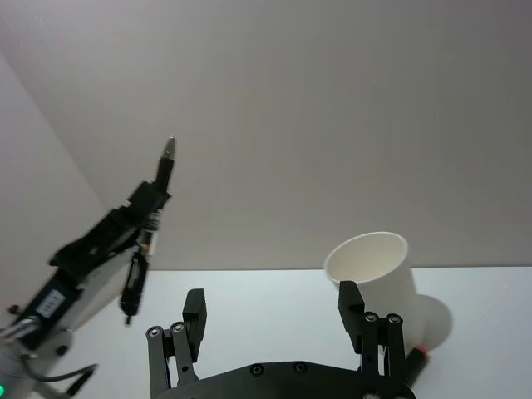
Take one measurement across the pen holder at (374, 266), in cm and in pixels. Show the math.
Physical size ≈ 10.9 cm
Opposite edges: (346, 241), (421, 310)
Apparent size = √((421 − 346)² + (310 − 241)²) = 102 px
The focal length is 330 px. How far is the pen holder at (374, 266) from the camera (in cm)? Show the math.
Depth = focal length × physical size ÷ apparent size = 330 × 10.9 ÷ 102 = 35.3 cm
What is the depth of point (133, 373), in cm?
57.5
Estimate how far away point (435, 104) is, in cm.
34.4
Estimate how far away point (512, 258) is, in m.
0.389
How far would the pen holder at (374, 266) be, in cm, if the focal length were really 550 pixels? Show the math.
Depth = focal length × physical size ÷ apparent size = 550 × 10.9 ÷ 102 = 58.8 cm
